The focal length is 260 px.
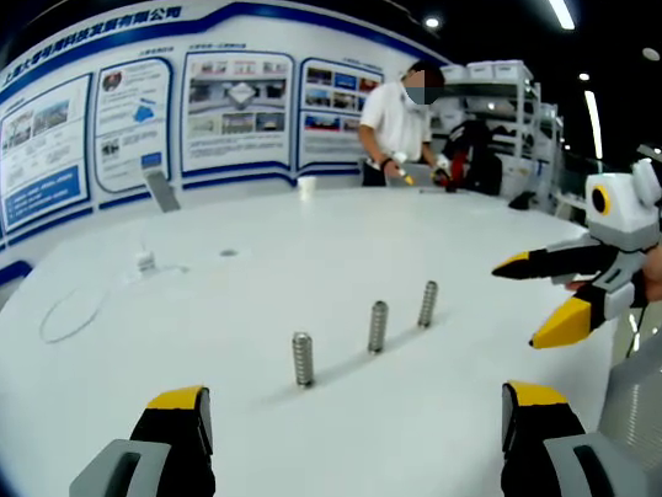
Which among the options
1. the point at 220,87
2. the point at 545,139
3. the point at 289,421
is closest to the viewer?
the point at 289,421

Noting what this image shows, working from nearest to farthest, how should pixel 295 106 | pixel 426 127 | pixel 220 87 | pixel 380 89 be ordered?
pixel 380 89 < pixel 426 127 < pixel 220 87 < pixel 295 106

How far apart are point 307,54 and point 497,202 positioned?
204.1 cm

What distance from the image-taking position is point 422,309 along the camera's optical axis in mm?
280

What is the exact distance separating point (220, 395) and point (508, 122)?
4.084m

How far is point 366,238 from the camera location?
587mm

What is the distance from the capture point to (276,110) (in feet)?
6.614

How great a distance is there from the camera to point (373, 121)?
1.368 meters

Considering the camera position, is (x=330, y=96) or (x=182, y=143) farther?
(x=330, y=96)

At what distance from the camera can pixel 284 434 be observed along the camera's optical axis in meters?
0.160

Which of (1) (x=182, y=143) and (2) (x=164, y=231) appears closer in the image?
(2) (x=164, y=231)

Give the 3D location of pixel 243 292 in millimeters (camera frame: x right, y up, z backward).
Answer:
(-129, -62, -362)

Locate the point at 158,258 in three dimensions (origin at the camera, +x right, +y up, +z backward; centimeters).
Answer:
(-37.2, -1.6, -47.2)

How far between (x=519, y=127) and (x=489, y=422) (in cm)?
226.7

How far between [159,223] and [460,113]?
9.009ft

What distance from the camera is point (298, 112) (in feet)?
6.976

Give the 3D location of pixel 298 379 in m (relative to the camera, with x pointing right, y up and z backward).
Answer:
(-0.030, -0.113, -0.206)

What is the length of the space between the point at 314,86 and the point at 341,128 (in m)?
0.514

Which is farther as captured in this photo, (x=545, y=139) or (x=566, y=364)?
(x=545, y=139)

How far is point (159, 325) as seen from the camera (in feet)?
0.905

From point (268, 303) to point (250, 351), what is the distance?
93 mm

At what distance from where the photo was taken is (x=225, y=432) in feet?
0.512

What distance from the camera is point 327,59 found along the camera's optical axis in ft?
6.685
